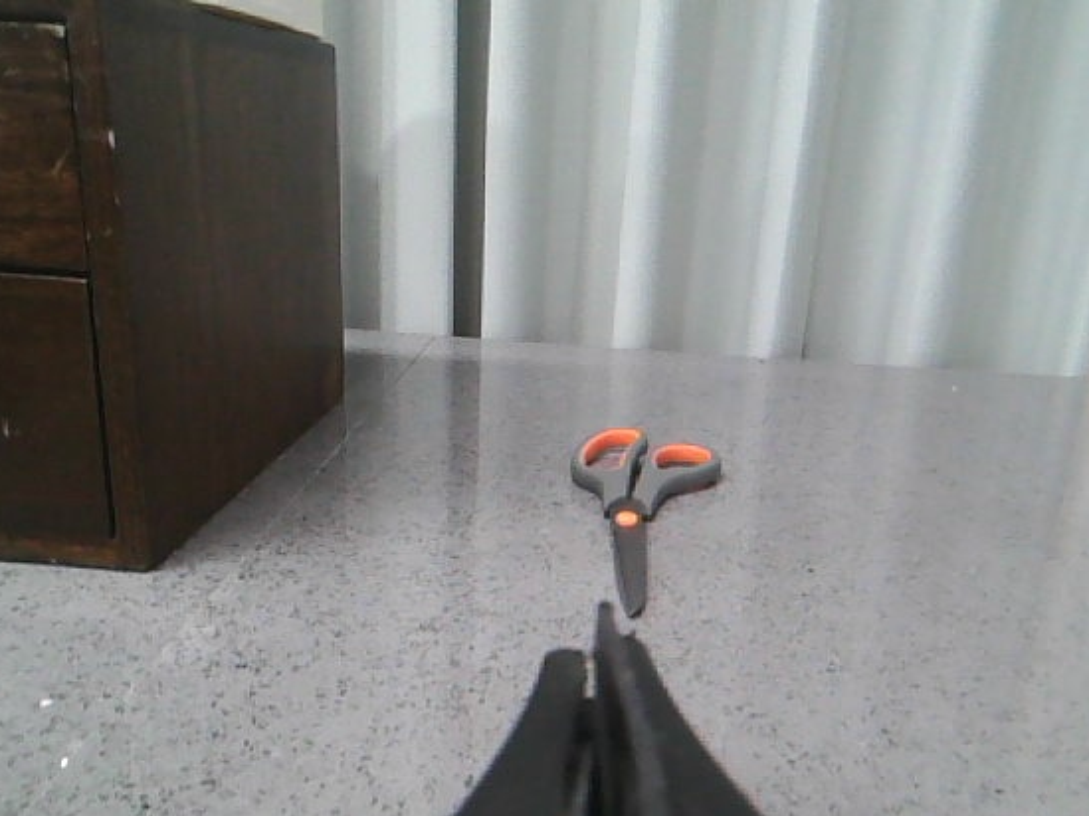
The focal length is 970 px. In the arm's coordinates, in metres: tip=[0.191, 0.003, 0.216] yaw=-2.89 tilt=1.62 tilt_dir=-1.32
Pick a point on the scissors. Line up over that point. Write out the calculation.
Scissors: pixel (634, 500)
Spot straight below the gripper: below the image
Offset right in the image: about 0.020 m
Offset up in the image: about 0.328 m
Image right, in the arm's axes = (cos(yaw), sin(yaw)) = (cos(-2.89), sin(-2.89)) = (-0.969, -0.249)
Image up, in the arm's axes = (-sin(yaw), cos(yaw)) = (0.249, -0.969)
Move = offset right * image right + offset up * image up = 0.020 * (-0.969, -0.249) + 0.328 * (0.249, -0.969) = (0.062, -0.323) m
New position = tip + move = (0.191, 0.003) + (0.062, -0.323) = (0.253, -0.320) m
Length of the move = sqrt(0.062^2 + (-0.323)^2) = 0.329 m
Lined up to begin with (within 0.02 m)? 0.329 >= 0.02, so no
